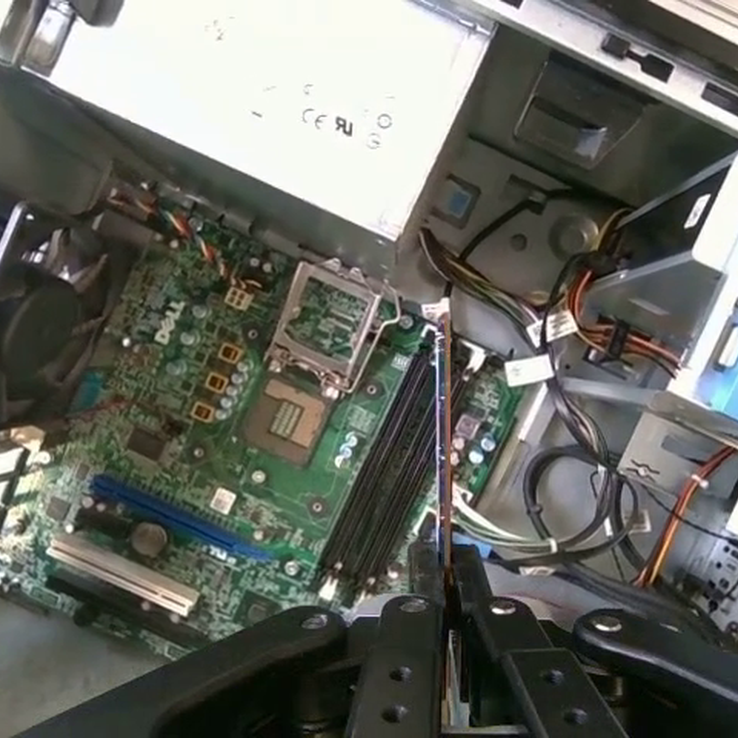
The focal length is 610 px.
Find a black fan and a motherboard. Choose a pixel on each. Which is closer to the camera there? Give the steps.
Black fan: at (6, 360), depth ≈ 23.7 cm
Motherboard: at (236, 475), depth ≈ 35.0 cm
Depths: 23.7 < 35.0
Answer: black fan
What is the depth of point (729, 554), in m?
0.353
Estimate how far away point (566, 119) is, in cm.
20.7
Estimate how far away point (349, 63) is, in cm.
20.3
